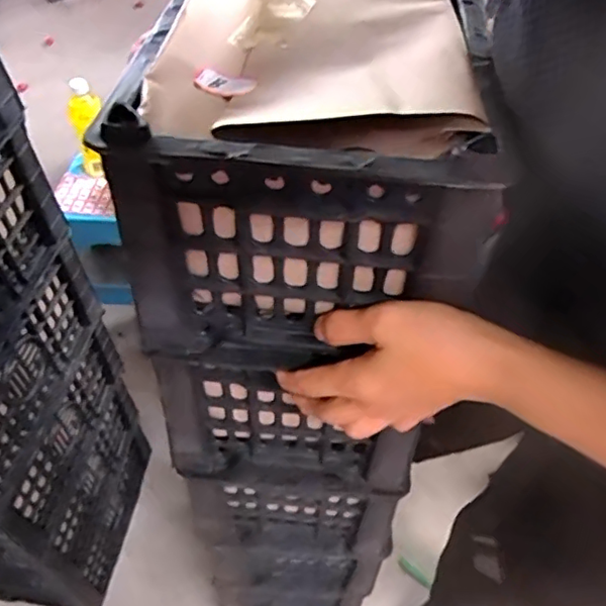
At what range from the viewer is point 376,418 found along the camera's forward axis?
36.7 centimetres

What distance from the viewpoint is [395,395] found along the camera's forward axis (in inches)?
12.90

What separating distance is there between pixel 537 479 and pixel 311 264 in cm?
35.9

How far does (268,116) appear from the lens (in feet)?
0.981

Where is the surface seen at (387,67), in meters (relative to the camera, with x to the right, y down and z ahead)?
(0.049, -0.136, 0.335)

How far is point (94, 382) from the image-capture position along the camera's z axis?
872 millimetres

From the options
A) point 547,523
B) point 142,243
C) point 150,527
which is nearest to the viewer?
point 142,243

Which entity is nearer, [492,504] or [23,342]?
[492,504]

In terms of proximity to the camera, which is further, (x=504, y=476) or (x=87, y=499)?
(x=87, y=499)

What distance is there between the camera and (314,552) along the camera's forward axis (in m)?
0.642

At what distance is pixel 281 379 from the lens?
1.264 ft

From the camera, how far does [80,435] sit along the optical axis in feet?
2.798

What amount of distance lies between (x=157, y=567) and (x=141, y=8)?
2276 mm

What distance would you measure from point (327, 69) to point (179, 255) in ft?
0.459

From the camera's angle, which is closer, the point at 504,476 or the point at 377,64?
the point at 377,64

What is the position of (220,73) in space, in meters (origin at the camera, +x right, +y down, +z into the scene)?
(-0.050, -0.138, 0.350)

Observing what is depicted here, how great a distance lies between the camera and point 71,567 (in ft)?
2.965

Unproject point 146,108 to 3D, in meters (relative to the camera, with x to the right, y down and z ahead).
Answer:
(-0.078, -0.097, 0.289)

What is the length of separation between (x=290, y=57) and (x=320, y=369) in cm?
19.3

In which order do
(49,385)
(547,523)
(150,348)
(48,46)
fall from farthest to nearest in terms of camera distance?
(48,46)
(49,385)
(547,523)
(150,348)

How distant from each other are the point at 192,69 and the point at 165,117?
0.190 ft

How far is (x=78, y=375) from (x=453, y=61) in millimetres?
670

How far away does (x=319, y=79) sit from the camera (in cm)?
33.6
